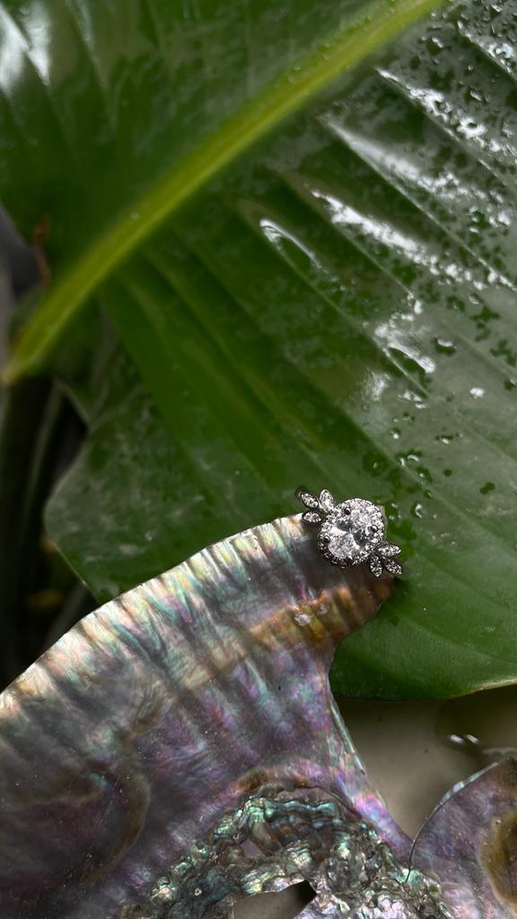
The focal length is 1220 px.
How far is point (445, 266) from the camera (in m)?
0.188
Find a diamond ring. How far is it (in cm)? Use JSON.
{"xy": [351, 531], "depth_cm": 17.5}
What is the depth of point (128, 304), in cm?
20.6
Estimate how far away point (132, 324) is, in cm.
20.5
